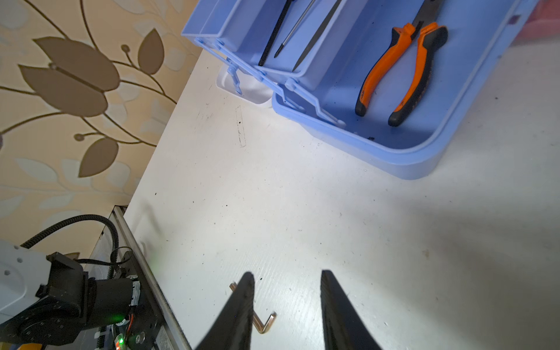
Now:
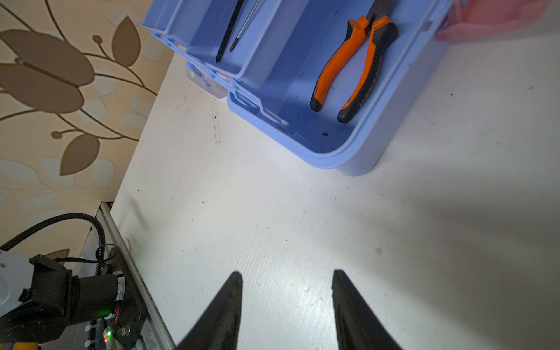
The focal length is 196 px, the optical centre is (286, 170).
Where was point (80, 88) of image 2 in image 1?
[106, 94]
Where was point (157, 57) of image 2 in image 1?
[179, 67]
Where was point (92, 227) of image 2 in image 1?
[104, 231]
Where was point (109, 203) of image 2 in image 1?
[123, 207]
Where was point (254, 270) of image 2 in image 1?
[285, 274]
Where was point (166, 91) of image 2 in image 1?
[186, 99]
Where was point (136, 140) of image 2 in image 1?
[154, 146]
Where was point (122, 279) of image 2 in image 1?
[138, 283]
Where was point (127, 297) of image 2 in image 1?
[141, 303]
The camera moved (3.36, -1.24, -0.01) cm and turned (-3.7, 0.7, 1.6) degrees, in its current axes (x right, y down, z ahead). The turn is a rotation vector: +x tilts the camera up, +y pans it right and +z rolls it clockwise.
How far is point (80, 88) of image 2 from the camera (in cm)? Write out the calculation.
Same point in image 1: (106, 94)
Lens distortion: small
Corrected for the turn = (106, 94) rotated by (3.7, -0.7, -1.6) degrees = (94, 83)
Shift in x = 94 - 80 = 14 px
Pixels from centre = 94 - 286 = -192 px
Depth = (focal length × move right - pixels from centre × move ahead) / shift = (196 × 3.36 - (-192) × (-0.01)) / 14 = (658.56 - 1.92) / 14 = 656.64 / 14 = 46.9 cm
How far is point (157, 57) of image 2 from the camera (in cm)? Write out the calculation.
Same point in image 1: (179, 67)
Lens distortion: small, but non-square pixels can throw off triangulation
Estimated depth ≈ 56.9 cm
